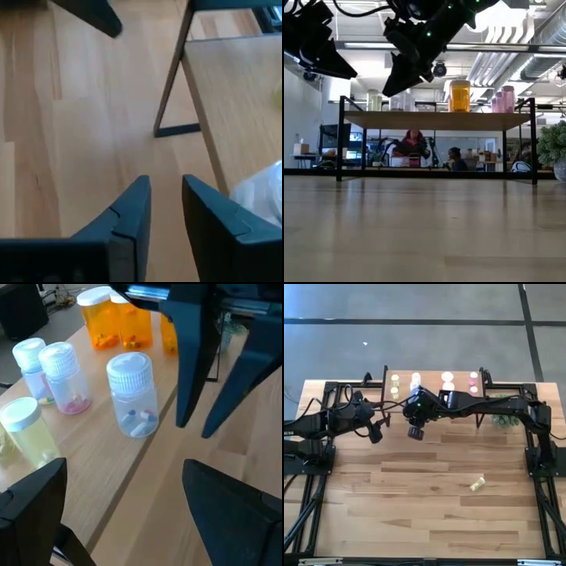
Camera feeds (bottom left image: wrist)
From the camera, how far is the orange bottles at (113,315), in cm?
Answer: Close to 31.1 cm.
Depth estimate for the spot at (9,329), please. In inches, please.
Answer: Close to 115.6 in.
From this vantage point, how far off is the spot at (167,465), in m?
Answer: Its depth is about 0.368 m.
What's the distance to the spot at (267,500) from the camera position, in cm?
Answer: Close to 7.5 cm.
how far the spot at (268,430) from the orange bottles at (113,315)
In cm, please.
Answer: I'd say 27.2 cm.
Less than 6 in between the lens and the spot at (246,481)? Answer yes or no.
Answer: no
